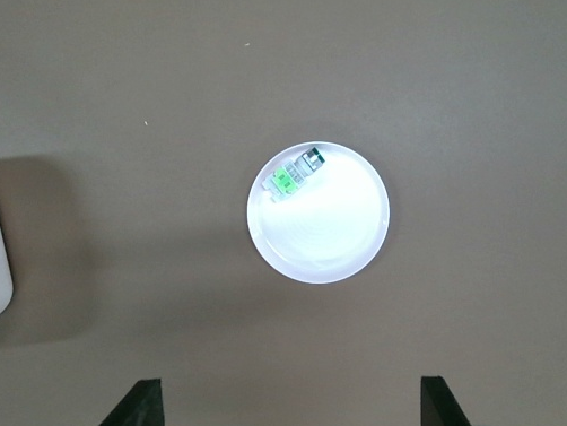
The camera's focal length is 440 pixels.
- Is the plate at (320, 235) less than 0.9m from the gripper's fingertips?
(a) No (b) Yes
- (b) Yes
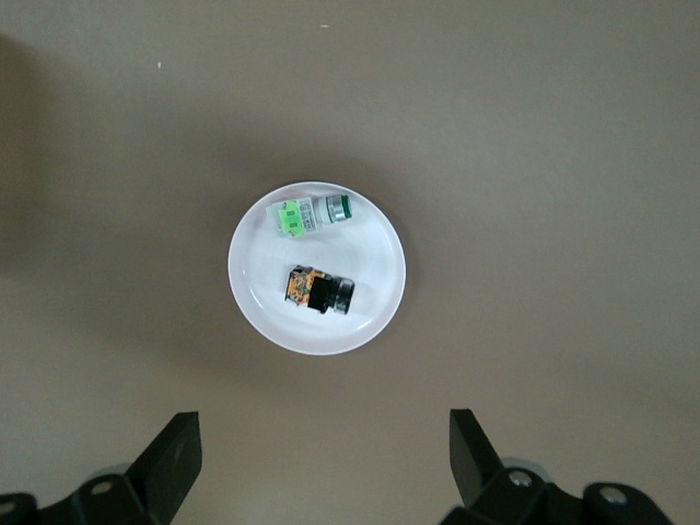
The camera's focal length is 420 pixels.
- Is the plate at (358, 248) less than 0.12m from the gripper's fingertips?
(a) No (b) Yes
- (a) No
